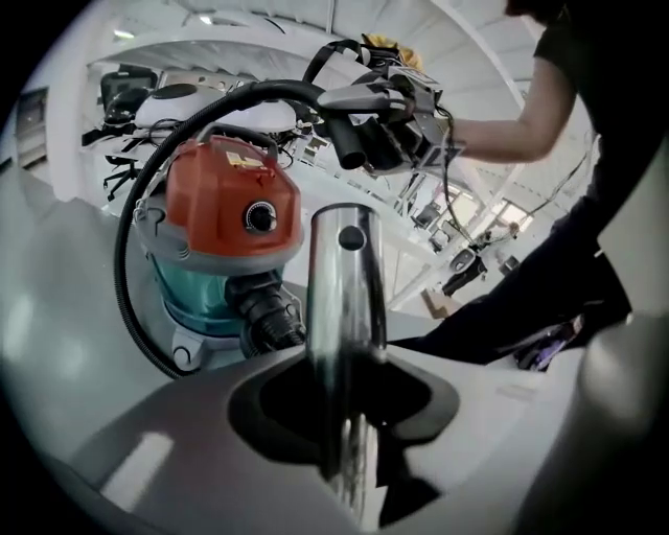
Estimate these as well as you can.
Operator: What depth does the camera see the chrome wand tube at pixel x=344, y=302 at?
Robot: 7.9 cm.
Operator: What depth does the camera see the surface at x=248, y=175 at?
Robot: 16.5 cm.
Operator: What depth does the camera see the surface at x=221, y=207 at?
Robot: 14.4 cm.
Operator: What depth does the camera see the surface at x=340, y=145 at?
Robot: 14.3 cm.
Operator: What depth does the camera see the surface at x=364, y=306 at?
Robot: 8.0 cm.
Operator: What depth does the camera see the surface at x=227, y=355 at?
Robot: 31.9 cm.
